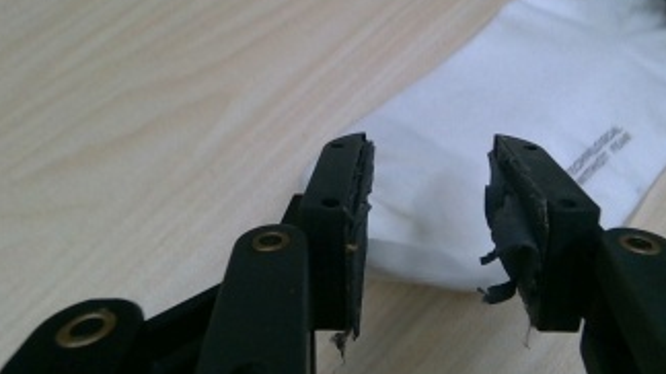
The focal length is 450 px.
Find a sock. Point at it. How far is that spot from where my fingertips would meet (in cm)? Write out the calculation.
Where the fingertips would meet: pixel (430, 179), depth: about 11.4 cm
Sock: pixel (574, 97), depth: about 16.2 cm
Forward = object depth - fingertip depth = 16.2 - 11.4 = 4.8 cm
Right of the fingertips: about 5.7 cm
Down from the fingertips: about -2.7 cm
Straight-line distance = sqrt(forward^2 + right^2 + down^2) = sqrt(4.8^2 + 5.7^2 + (-2.7)^2) = 7.9 cm
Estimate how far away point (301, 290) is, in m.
0.060
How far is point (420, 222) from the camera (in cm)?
14.2
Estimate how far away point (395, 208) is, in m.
0.145
